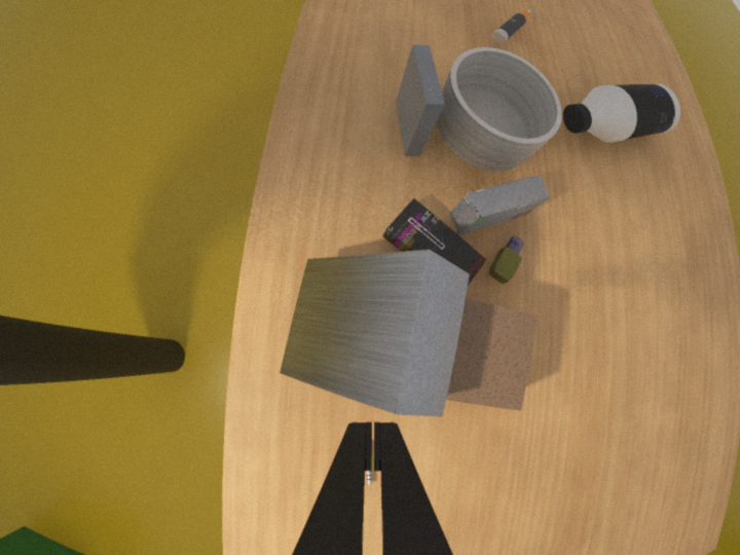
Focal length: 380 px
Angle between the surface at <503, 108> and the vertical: 89°
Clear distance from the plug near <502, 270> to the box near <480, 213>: 0.6 inches
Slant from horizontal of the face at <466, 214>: 90°
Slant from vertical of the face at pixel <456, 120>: 1°
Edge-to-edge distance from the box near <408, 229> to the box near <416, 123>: 1.9 inches
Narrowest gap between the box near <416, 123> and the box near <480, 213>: 2.3 inches
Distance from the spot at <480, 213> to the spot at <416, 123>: 3.3 inches
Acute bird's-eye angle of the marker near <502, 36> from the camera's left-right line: 51°
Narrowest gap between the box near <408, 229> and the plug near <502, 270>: 0.4 inches
